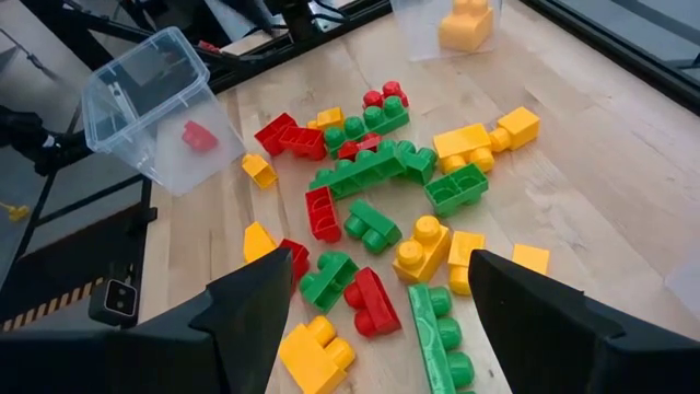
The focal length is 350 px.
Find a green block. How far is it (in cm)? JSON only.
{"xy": [448, 366], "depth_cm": 30.2}
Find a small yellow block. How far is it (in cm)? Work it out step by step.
Pixel: (260, 171)
Edge pixels: (245, 156), (272, 183)
Apparent size = √((272 - 245)² + (183 - 156)²) = 38 px
Actual size ≈ 5.9 cm
Distance = focal length × actual size / apparent size = 350 × 5.9 / 38 = 54.3 cm
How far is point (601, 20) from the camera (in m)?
1.719
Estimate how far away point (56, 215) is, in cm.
225.1
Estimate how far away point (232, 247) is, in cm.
48.5
